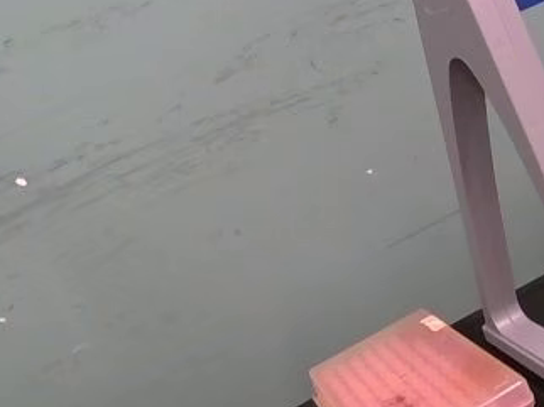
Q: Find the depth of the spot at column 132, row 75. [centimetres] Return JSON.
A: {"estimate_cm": 64.9}
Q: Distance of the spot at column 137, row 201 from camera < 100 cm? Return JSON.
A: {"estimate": true}
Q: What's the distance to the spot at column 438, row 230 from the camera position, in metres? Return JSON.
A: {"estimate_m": 0.736}
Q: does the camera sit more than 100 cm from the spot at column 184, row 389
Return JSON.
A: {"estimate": false}
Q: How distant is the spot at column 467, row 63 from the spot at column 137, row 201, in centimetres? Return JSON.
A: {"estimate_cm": 43.2}
